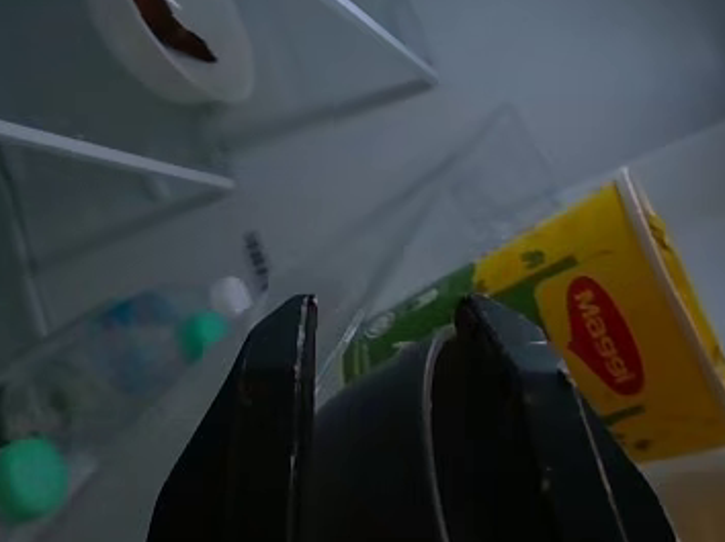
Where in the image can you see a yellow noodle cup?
(609,334)

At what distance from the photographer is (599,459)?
7.9 cm

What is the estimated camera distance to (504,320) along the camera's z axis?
0.102 m

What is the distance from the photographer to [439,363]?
0.354 ft

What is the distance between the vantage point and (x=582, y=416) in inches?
3.28

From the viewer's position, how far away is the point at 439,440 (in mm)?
99

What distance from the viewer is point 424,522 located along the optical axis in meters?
0.089

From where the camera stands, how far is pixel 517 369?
8.9 cm

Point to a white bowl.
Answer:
(171, 7)
